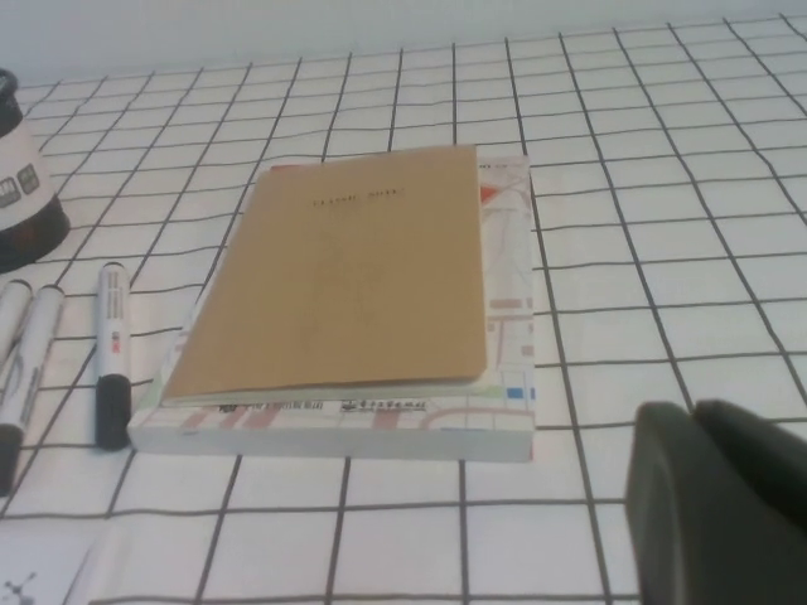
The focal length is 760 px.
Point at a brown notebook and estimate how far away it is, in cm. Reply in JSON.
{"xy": [348, 284], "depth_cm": 37.8}
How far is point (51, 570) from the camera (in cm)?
29.4
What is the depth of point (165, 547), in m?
0.30
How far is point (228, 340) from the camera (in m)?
0.36
